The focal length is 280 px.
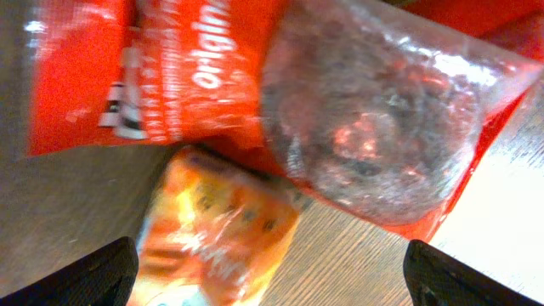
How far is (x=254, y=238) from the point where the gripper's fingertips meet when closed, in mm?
9

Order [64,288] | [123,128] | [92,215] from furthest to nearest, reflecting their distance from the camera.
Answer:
[92,215] → [123,128] → [64,288]

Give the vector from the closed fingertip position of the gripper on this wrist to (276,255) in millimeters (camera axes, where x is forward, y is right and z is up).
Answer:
(12, 3, -5)

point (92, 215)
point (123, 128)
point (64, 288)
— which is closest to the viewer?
point (64, 288)

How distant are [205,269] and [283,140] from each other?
2.29 inches

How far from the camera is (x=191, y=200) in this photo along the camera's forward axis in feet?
0.327

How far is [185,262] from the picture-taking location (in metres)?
0.104

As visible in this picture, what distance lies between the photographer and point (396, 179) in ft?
0.297

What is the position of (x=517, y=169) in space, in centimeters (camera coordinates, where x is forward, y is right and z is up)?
(13.3, 12.1, -0.9)

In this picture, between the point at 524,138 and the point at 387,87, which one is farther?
the point at 524,138

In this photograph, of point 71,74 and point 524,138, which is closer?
point 71,74

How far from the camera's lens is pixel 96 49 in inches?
3.09

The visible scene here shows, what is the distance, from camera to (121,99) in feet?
0.281

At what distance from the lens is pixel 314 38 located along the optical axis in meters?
0.074

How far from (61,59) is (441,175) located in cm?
11.9

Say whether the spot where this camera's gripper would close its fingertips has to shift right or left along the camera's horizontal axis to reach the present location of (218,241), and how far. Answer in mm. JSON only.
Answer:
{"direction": "left", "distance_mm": 19}

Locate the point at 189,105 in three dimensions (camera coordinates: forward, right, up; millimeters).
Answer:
(85, -24, 14)

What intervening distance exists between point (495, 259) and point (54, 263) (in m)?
0.222

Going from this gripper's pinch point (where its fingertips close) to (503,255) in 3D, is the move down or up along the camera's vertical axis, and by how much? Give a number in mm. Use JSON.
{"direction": "down", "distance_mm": 20}

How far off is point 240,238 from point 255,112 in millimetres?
47

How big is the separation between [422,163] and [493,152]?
0.074 metres

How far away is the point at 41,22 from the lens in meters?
0.073

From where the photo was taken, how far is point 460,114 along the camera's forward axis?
0.078 metres

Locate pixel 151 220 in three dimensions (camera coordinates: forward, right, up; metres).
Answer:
(0.102, -0.044, -0.025)

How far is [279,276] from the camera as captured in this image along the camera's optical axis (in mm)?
138

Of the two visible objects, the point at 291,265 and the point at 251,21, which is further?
the point at 291,265

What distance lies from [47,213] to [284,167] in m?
0.110
